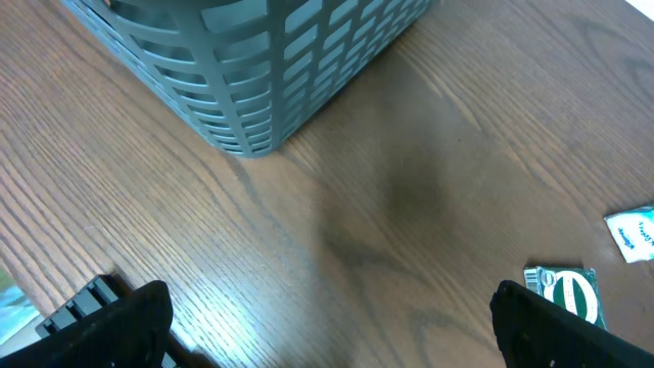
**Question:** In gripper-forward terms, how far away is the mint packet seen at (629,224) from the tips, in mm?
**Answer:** around 232 millimeters

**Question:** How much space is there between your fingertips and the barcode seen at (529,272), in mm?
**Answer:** around 324 millimeters

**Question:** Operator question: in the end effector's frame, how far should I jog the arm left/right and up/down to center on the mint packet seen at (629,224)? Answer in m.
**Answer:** right by 0.327 meters; down by 0.124 meters

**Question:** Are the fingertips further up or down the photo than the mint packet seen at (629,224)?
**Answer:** down

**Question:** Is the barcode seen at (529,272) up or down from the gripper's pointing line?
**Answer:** down

